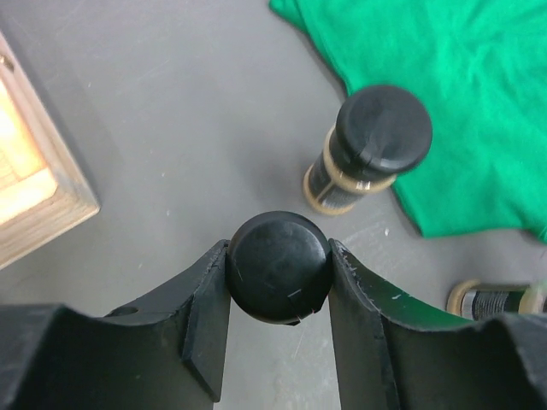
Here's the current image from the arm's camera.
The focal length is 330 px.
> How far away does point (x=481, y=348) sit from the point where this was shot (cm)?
3.8
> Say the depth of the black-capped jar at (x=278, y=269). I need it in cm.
12.4
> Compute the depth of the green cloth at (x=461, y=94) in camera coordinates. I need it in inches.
9.2
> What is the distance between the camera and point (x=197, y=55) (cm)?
25.3
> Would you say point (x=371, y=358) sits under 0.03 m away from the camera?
no
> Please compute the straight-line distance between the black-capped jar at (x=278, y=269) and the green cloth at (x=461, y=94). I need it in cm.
20.0
